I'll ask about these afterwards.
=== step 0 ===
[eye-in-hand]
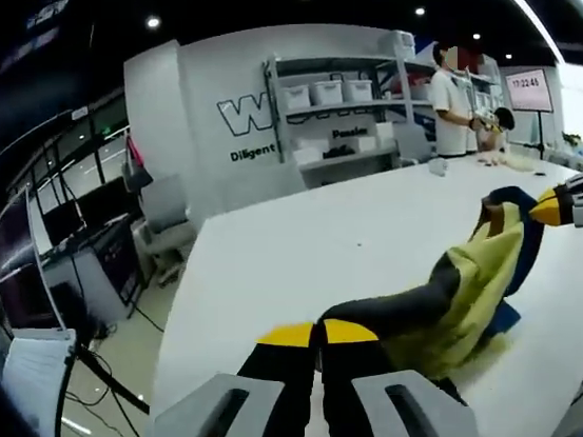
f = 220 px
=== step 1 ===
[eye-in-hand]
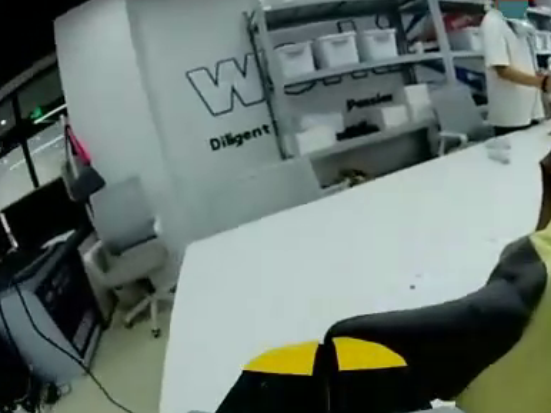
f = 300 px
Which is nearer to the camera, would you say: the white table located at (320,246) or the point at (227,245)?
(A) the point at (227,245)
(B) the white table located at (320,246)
B

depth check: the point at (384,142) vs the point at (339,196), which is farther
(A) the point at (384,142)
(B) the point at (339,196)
A

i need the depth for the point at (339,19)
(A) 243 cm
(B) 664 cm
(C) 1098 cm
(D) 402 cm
A

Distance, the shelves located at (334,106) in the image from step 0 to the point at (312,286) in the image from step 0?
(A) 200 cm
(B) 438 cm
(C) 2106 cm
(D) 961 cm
A

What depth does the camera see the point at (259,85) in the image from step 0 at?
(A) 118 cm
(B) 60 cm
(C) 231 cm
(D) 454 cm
C

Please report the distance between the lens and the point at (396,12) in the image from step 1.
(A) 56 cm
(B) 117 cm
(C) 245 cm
C

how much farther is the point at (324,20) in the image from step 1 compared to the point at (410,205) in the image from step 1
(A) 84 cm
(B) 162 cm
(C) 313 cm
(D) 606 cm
B

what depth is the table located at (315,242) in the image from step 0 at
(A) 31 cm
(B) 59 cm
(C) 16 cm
B

